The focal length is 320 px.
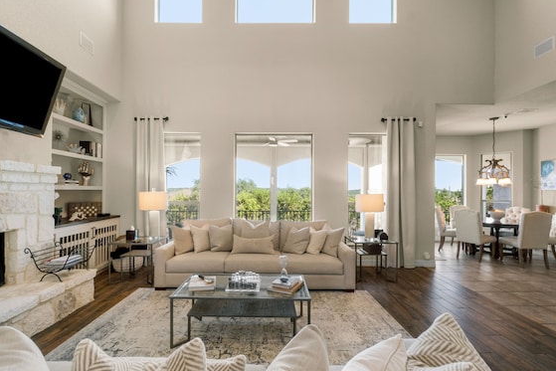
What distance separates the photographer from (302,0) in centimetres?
546

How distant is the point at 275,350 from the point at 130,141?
425cm

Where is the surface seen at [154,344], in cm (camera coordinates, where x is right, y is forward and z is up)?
(-100, 254, -128)

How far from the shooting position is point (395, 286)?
13.9 feet

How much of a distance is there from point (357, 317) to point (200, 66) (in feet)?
14.6

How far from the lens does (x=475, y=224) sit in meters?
5.91

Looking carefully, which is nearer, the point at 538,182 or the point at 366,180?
the point at 366,180

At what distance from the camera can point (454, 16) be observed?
17.8ft

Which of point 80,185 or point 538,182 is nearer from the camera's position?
point 80,185

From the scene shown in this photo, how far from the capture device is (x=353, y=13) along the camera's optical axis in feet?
17.8

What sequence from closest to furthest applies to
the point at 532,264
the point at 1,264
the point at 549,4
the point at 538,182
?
the point at 1,264
the point at 549,4
the point at 532,264
the point at 538,182

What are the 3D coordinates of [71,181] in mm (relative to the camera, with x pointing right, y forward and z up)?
(-2980, 4497, 58)

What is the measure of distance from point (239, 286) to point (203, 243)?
1.59 metres

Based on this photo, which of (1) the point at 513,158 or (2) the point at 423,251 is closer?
(2) the point at 423,251

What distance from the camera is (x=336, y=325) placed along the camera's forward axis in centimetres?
296

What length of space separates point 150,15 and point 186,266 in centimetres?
422

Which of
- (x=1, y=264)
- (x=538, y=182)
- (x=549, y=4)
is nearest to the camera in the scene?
(x=1, y=264)

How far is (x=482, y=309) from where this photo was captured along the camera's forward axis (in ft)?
11.3

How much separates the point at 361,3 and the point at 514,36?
2.43 metres

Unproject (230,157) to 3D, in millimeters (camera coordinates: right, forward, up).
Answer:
(-808, 5331, 469)

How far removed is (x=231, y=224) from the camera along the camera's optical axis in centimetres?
455

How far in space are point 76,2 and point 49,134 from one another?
180cm

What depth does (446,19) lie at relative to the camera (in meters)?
5.42
